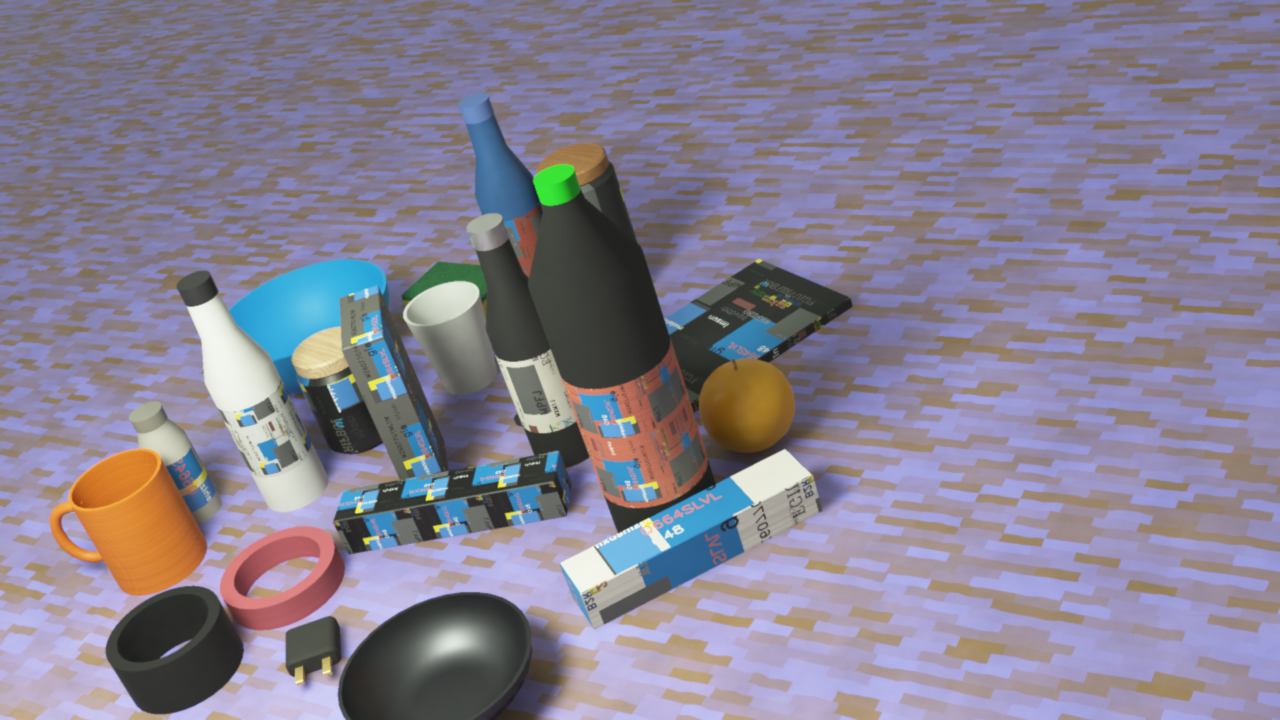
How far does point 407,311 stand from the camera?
1.485 metres

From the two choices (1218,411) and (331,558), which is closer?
(1218,411)

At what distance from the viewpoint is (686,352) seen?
144.0cm

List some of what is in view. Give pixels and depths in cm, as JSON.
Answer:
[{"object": "bowl", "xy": [440, 661], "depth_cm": 118.7}]

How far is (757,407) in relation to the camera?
1260 millimetres

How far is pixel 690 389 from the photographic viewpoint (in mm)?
1388

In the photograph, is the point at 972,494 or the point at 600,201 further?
the point at 600,201

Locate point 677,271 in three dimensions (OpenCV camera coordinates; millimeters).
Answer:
(38, -89, 1588)

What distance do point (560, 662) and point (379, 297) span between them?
0.366 meters

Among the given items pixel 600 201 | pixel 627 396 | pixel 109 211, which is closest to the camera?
pixel 627 396

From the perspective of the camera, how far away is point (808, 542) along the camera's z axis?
1.193 meters

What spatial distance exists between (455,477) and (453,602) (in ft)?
0.513

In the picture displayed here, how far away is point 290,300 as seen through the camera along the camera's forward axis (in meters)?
1.664

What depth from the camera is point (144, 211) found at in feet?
6.928

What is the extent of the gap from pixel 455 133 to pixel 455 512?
0.853m

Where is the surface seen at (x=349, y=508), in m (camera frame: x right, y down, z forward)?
(-0.245, 0.125, 1.329)

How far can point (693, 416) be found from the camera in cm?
122.0

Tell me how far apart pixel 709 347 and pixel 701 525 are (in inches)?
11.30
